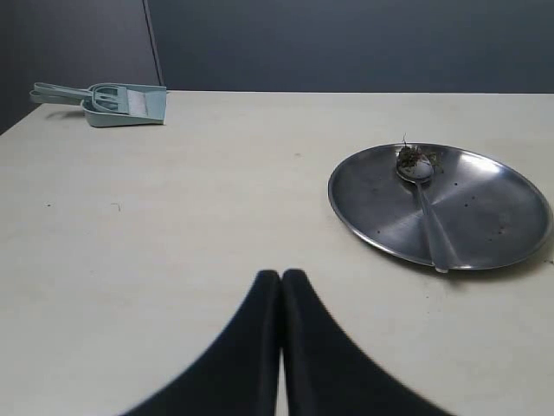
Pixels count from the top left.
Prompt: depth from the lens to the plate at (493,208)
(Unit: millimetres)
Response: 411 mm

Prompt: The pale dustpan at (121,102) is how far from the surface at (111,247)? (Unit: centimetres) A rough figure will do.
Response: 31 cm

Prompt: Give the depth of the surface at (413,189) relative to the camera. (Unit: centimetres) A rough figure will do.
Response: 45 cm

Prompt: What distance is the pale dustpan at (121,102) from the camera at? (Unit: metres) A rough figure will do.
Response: 0.63 m

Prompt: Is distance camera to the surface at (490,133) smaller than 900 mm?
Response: Yes

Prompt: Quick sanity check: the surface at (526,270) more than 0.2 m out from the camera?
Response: Yes

